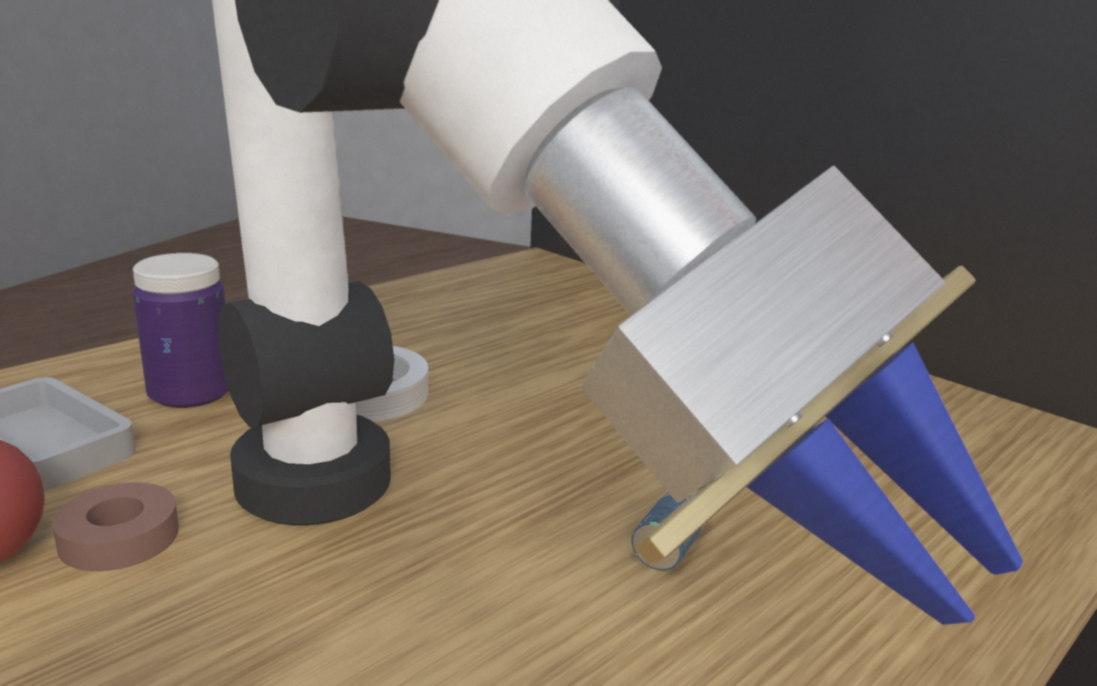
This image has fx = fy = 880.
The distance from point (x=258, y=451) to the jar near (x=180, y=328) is 15.7 cm.
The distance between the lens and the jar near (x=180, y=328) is 68.0 cm.
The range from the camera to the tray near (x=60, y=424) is 67.0 cm.
